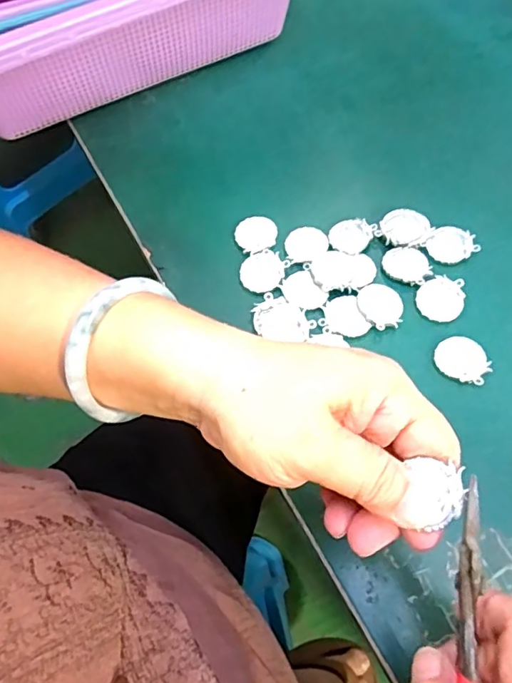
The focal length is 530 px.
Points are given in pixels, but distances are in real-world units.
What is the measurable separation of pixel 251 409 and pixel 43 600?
9.4cm

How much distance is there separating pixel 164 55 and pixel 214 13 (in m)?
0.047

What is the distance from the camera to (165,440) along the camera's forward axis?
0.499m

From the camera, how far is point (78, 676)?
0.171 metres

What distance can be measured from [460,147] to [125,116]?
0.257m

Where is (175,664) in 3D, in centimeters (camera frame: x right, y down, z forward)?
(-3.3, 13.3, 21.8)

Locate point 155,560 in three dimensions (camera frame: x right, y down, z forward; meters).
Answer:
(-0.057, 0.123, 0.300)

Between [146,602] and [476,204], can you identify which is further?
[476,204]

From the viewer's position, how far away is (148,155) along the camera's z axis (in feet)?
1.303

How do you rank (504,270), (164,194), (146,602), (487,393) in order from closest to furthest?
(146,602)
(487,393)
(504,270)
(164,194)

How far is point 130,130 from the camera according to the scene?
41.3 centimetres

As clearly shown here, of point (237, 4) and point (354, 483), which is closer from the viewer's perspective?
point (354, 483)

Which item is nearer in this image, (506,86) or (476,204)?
(476,204)

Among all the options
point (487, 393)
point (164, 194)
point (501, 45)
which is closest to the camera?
point (487, 393)

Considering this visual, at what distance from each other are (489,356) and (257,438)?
0.182 meters

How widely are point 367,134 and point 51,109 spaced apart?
0.766 feet

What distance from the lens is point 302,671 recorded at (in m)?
0.639

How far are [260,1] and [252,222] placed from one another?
0.561ft

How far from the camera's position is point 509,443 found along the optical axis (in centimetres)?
28.9

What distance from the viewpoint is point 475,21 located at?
45.2 cm

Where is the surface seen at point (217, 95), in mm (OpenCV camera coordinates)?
(-31, -197, 425)

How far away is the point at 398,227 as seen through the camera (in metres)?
0.347

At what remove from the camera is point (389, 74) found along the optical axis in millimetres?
429
